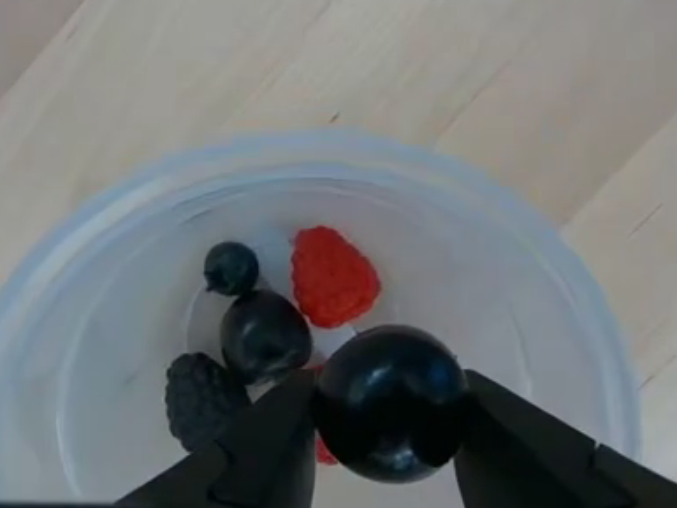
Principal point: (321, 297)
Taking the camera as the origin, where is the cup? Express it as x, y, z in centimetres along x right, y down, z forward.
(-9.4, 1.8, 17.5)

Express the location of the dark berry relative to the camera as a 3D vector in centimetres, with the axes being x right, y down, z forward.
(1.1, 1.6, 9.0)

